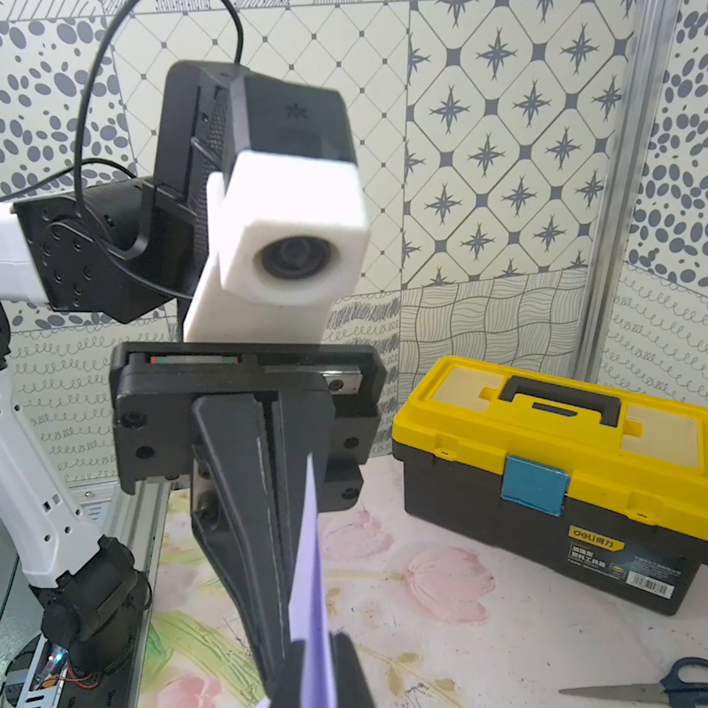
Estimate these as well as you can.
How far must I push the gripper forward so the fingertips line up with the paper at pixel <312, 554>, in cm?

3.2 cm.

